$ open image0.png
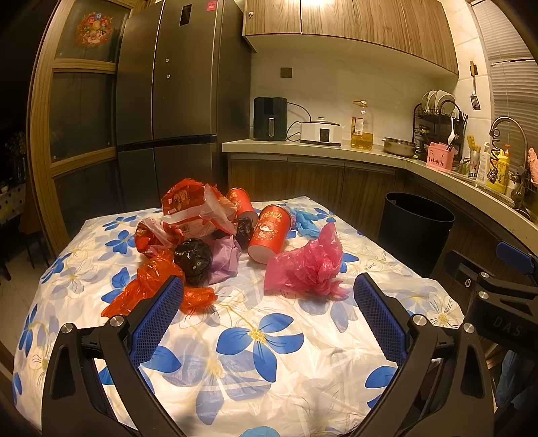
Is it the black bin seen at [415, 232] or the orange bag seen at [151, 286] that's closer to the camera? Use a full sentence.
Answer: Checking the black bin seen at [415, 232] against the orange bag seen at [151, 286], the one with less depth is the orange bag.
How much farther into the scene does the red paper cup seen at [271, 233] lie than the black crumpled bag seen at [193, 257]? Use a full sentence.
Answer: Along the viewing axis, the red paper cup seen at [271, 233] lies beyond the black crumpled bag seen at [193, 257] by 0.061 m.
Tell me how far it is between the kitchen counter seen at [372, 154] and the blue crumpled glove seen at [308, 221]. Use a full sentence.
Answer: The distance separating the kitchen counter seen at [372, 154] and the blue crumpled glove seen at [308, 221] is roughly 0.704 m.
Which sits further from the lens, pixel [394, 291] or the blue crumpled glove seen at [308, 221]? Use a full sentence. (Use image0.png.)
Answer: Between the blue crumpled glove seen at [308, 221] and pixel [394, 291], the object deeper in the scene is the blue crumpled glove seen at [308, 221].
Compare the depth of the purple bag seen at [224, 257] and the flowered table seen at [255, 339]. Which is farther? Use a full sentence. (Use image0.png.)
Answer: Of the purple bag seen at [224, 257] and the flowered table seen at [255, 339], the one with the larger depth is the purple bag.
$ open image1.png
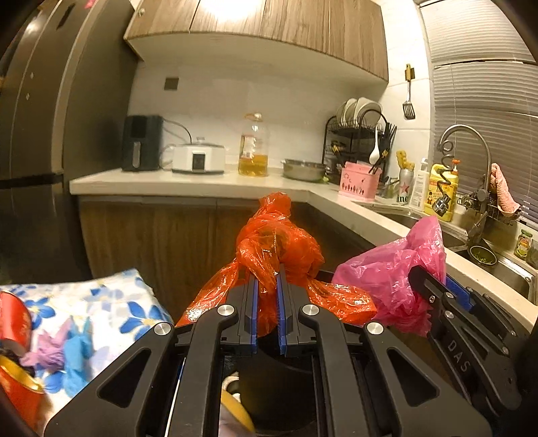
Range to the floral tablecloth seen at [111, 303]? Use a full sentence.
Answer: The camera is separated from the floral tablecloth seen at [111, 303] by 0.283 m.
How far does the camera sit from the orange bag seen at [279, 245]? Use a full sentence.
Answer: In this image, the depth of the orange bag seen at [279, 245] is roughly 0.132 m.
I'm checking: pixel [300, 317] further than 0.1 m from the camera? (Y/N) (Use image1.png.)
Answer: N.
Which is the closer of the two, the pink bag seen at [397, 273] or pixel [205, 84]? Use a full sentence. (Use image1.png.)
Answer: Of pixel [205, 84] and the pink bag seen at [397, 273], the one nearer the lens is the pink bag seen at [397, 273].
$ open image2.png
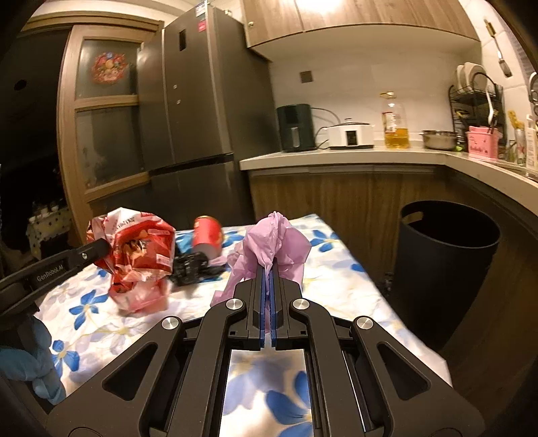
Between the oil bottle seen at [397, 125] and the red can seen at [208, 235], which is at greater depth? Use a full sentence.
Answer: Given the oil bottle seen at [397, 125] and the red can seen at [208, 235], the farther one from the lens is the oil bottle.
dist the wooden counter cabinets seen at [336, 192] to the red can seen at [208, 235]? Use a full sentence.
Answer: The red can seen at [208, 235] lies at a distance from the wooden counter cabinets seen at [336, 192] of about 0.657 m.
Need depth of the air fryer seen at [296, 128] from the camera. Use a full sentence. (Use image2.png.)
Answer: The z-distance from the camera to the air fryer seen at [296, 128] is 1.110 m.
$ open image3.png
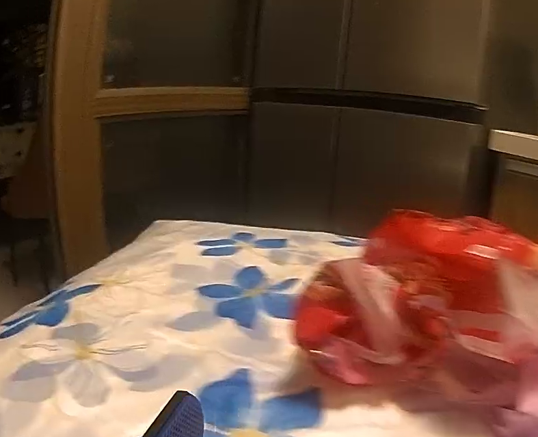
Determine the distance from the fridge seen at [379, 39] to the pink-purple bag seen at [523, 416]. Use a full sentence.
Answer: In the real scene, the fridge seen at [379, 39] and the pink-purple bag seen at [523, 416] are separated by 0.927 m, point to point.
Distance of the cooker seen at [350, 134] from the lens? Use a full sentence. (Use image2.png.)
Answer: In camera coordinates, the cooker seen at [350, 134] has a depth of 0.948 m.
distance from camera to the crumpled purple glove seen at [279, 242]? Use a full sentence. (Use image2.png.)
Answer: Relative to the camera, the crumpled purple glove seen at [279, 242] sits at a depth of 0.130 m.
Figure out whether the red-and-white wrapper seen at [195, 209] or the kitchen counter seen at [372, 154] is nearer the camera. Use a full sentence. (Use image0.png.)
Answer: When the kitchen counter seen at [372, 154] and the red-and-white wrapper seen at [195, 209] are compared by distance to the camera, the closer is the red-and-white wrapper.
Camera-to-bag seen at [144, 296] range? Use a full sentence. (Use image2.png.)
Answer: The distance between the lens and the bag seen at [144, 296] is 0.225 m.
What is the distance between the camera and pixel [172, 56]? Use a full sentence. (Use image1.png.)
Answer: The photo places pixel [172, 56] at a depth of 0.876 m.
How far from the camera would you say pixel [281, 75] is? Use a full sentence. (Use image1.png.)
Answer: Relative to the camera, pixel [281, 75] sits at a depth of 1.107 m.
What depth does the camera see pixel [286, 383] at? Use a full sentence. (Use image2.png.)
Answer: Pixel [286, 383] sits 0.152 m from the camera.
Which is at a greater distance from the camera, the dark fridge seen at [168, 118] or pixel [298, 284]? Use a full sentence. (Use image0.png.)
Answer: Of the pair the dark fridge seen at [168, 118] and pixel [298, 284], the one farther out is the dark fridge seen at [168, 118].
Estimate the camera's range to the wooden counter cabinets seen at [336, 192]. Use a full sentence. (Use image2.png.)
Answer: The camera is separated from the wooden counter cabinets seen at [336, 192] by 0.870 m.
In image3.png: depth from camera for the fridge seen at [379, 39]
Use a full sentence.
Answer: The photo places the fridge seen at [379, 39] at a depth of 0.920 m.
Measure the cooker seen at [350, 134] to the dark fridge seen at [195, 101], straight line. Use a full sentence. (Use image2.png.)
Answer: Between the cooker seen at [350, 134] and the dark fridge seen at [195, 101], the distance is 0.806 m.
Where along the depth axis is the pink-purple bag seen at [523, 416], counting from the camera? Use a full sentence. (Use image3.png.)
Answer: The pink-purple bag seen at [523, 416] has a depth from the camera of 0.169 m.
